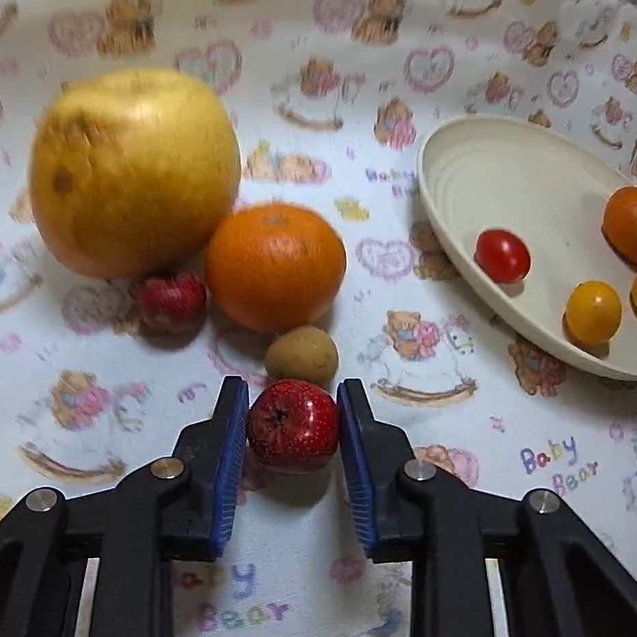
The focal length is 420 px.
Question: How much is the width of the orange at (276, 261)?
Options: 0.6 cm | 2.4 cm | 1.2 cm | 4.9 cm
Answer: 4.9 cm

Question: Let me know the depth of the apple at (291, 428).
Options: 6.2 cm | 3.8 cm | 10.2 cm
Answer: 10.2 cm

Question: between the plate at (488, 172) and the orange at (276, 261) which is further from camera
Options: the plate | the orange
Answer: the plate

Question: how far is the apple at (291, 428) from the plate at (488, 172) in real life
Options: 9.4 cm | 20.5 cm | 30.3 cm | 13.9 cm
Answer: 20.5 cm

